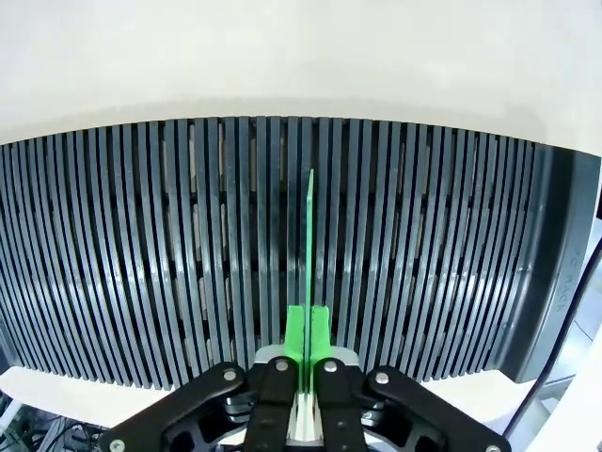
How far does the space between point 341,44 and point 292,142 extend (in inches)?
2.68

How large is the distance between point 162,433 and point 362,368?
0.554ft

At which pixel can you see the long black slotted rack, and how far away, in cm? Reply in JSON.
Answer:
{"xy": [141, 235], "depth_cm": 18.0}

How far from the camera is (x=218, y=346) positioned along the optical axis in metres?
0.20

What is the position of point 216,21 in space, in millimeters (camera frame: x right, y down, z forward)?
(-48, -122, 162)

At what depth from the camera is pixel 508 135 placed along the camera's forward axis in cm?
19.5

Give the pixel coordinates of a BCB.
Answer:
(310, 235)

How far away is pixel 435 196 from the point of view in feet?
0.60

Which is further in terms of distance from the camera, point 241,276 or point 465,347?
point 465,347

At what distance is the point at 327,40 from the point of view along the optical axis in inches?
6.73

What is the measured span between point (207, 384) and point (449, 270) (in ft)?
0.54

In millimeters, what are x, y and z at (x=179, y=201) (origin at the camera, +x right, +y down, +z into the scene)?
(-67, -18, 177)

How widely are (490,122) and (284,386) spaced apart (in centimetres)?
20.3

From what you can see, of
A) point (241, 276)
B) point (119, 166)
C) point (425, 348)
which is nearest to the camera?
point (119, 166)

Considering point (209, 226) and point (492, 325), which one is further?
point (492, 325)

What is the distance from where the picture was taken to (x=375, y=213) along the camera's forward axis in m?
0.18

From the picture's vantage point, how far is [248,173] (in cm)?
17.4

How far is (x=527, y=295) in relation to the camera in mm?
207

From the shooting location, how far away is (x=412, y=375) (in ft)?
0.74
